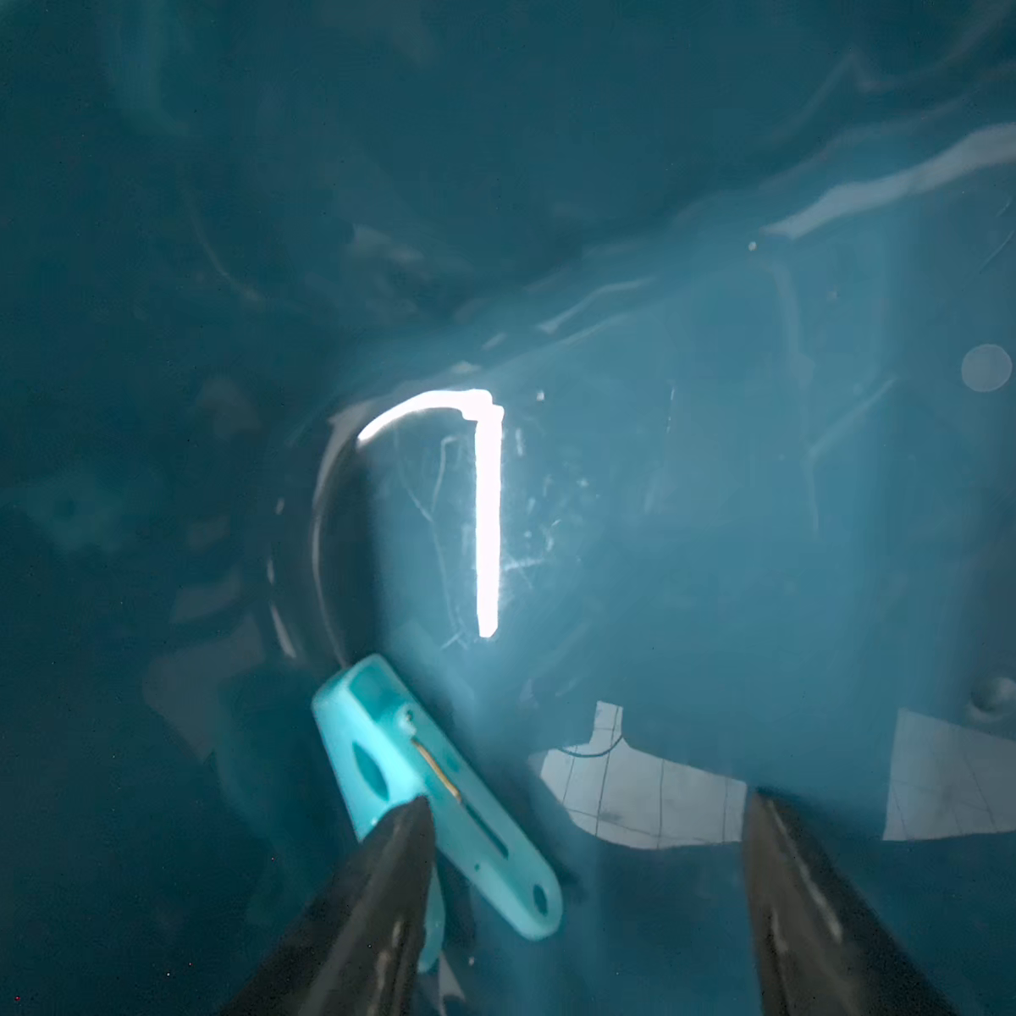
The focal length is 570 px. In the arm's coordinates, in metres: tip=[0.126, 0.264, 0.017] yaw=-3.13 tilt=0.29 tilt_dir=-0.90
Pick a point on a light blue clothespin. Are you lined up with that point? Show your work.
Light blue clothespin: pixel (392, 756)
Spot straight below the gripper: (599, 812)
Gap right in the picture ~ -0.032 m
Gap up in the picture ~ 0.012 m
Picture right, in the arm's axes = (cos(yaw), sin(yaw)) = (cos(-3.13), sin(-3.13)) = (-1.000, -0.012)
Picture up, in the arm's axes = (-sin(yaw), cos(yaw)) = (0.012, -1.000)
Move = gap right * picture right + gap up * picture up = -0.032 * (-1.000, -0.012) + 0.012 * (0.012, -1.000) = (0.032, -0.012) m
New position = tip + move = (0.126, 0.264) + (0.032, -0.012) = (0.158, 0.252) m
Length of the move = sqrt(0.032**2 + (-0.012)**2) = 0.034 m
Lined up (within 0.02 m)? 0.034 >= 0.02, so no
